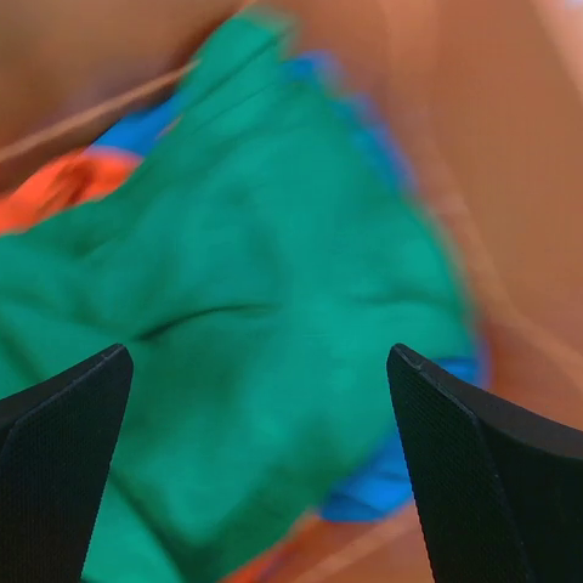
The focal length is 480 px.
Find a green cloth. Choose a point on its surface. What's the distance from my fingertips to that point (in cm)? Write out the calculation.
Where the fingertips would meet: at (256, 357), depth ≈ 14.9 cm
Green cloth: at (258, 270), depth ≈ 19.5 cm
Ahead = object depth − fingertip depth = 19.5 − 14.9 = 4.6 cm
Right of the fingertips ≈ -0.1 cm
Down from the fingertips ≈ -3.0 cm
Distance = √(ahead² + right² + down²) = √(4.6² + (-0.1)² + (-3.0)²) = 5.5 cm
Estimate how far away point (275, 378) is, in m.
0.20
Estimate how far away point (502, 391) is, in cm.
23.7
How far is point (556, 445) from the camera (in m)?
0.07
